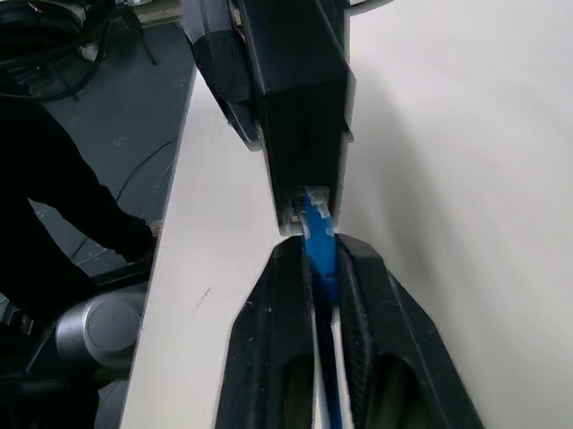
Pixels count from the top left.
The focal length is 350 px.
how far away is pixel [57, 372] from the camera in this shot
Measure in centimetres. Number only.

35.5

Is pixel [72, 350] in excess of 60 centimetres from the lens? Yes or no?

No.

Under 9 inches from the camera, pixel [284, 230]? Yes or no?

Yes.

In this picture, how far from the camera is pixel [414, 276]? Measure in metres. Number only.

0.185

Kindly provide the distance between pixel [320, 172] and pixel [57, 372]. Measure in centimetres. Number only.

39.3

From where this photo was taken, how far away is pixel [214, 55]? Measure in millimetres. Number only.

85

